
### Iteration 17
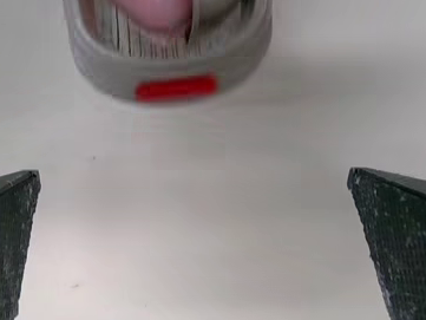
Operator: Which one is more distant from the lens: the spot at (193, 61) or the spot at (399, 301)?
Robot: The spot at (193, 61) is more distant.
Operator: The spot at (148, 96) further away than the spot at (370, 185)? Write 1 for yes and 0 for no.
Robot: 1

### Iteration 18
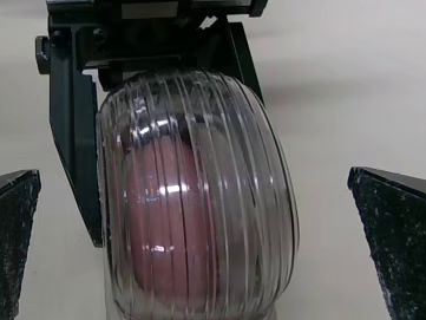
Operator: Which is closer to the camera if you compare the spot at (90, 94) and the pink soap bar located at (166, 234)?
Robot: That's the pink soap bar located at (166, 234).
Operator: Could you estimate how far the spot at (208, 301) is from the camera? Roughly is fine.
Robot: 110 mm or so.
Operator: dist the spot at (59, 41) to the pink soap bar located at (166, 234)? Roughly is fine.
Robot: Estimated: 84 mm.

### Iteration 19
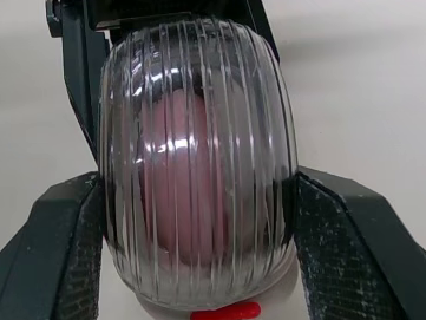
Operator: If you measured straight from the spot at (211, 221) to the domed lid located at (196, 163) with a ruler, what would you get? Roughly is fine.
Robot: ~12 mm
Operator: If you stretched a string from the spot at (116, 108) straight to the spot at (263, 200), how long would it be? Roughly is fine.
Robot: It's about 39 mm.
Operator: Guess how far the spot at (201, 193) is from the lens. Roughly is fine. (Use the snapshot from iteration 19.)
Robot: Its depth is about 95 mm.
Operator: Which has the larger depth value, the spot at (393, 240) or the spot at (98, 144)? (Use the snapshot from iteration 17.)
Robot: The spot at (98, 144) lies farther out.
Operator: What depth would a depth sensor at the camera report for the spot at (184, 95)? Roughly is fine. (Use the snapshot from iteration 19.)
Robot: Estimated at 99 mm.
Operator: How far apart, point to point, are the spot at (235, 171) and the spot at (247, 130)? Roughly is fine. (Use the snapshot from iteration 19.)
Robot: My estimate is 9 mm.
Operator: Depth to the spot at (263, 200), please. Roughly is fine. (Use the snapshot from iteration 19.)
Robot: 98 mm, roughly.
